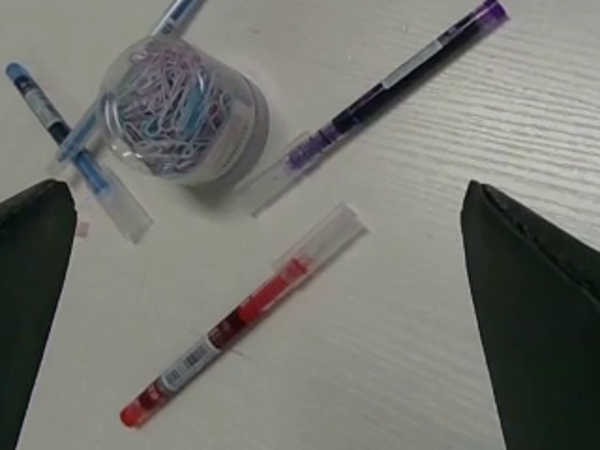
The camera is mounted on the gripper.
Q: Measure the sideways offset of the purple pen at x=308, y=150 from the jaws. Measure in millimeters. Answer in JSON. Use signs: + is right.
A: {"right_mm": 10}
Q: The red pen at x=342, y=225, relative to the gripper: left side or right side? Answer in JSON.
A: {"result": "right"}
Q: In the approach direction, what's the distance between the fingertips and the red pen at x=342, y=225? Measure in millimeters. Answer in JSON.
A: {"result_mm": 80}
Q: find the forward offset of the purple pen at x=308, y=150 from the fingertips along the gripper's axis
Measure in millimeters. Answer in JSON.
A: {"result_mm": 112}
